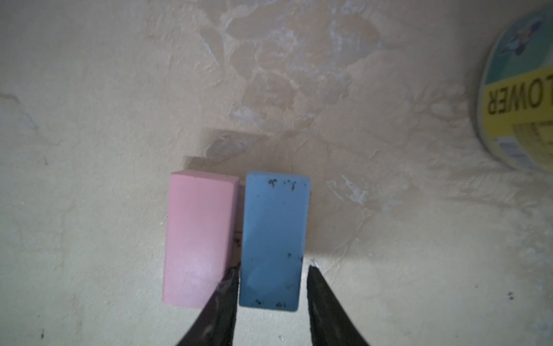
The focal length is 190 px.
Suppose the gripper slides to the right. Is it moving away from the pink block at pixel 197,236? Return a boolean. true
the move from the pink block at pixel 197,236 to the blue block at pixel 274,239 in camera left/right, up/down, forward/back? right: 3.5 centimeters, down: 0.1 centimeters, back: 0.1 centimeters
